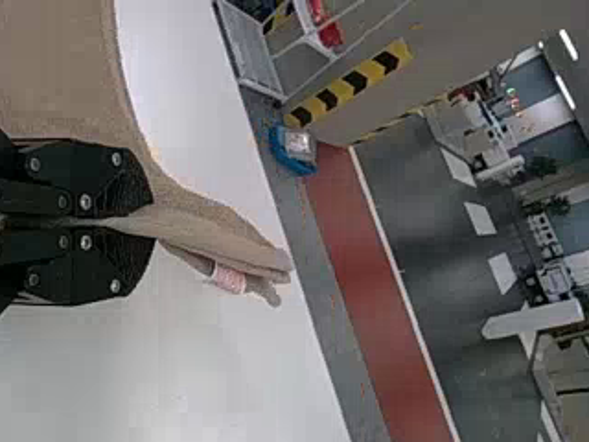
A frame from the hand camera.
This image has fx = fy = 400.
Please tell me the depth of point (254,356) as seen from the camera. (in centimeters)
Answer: The depth is 39.6 cm.
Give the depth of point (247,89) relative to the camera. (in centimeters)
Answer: 220.6 cm or so.
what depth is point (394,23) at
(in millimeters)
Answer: Point (394,23) sits about 2001 mm away.
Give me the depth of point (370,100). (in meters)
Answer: Looks like 2.354 m.
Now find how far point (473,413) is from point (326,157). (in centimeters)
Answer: roughly 233.0 cm
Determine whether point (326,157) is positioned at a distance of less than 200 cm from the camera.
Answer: nope
